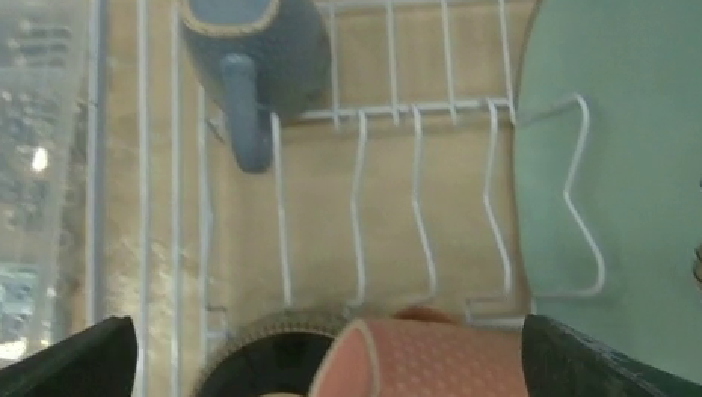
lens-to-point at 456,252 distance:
34.7 centimetres
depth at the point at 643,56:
23.5 centimetres
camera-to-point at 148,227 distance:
36.2 centimetres
